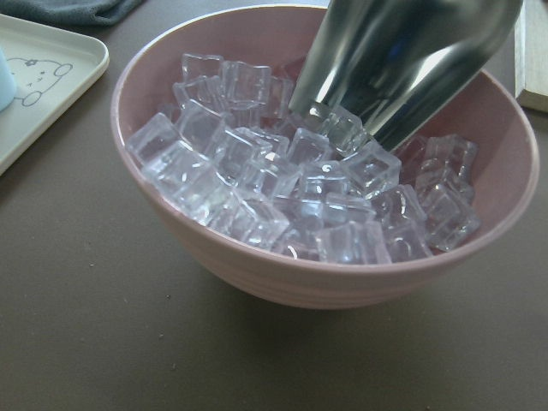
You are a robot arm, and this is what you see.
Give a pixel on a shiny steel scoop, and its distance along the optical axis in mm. 402,60, 198 millimeters
